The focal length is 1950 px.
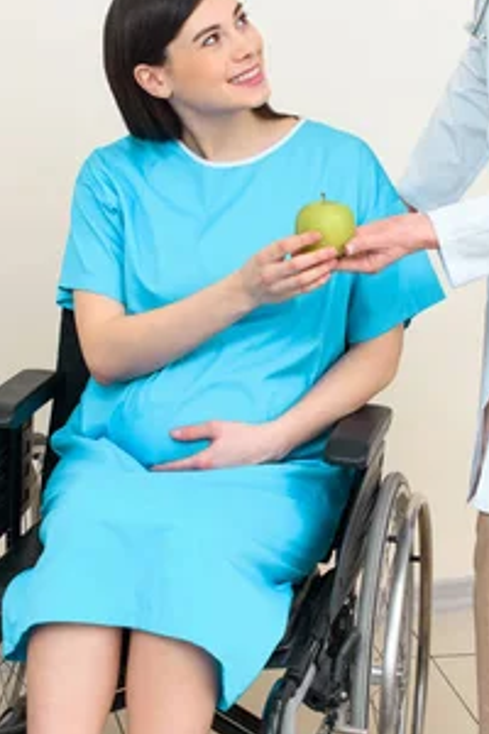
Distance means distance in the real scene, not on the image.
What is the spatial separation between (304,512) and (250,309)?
9.7 inches

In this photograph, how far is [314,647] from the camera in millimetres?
2178

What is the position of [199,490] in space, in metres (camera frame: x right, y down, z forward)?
(-0.05, 0.14, 2.24)

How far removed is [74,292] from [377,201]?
1.30 ft

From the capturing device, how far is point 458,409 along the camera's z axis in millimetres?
3294

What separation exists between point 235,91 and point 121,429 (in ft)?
1.41

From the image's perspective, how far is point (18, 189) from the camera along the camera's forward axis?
2.94m

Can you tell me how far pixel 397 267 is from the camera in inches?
94.8

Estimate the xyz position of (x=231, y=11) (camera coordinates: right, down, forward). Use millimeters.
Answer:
(-16, -428, 2363)

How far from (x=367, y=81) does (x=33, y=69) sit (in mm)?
541

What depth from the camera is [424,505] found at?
2497mm

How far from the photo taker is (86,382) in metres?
2.51

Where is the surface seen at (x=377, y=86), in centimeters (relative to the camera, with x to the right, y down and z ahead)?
(21, -44, 310)

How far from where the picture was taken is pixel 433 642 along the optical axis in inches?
127

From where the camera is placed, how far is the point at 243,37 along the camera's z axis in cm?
236

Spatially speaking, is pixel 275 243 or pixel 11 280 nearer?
pixel 275 243

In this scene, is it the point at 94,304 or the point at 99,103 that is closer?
the point at 94,304

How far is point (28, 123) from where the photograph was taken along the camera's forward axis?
2918 mm

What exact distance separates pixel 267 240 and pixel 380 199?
0.16m

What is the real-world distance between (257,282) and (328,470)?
11.0 inches

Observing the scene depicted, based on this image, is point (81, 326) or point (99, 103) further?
point (99, 103)
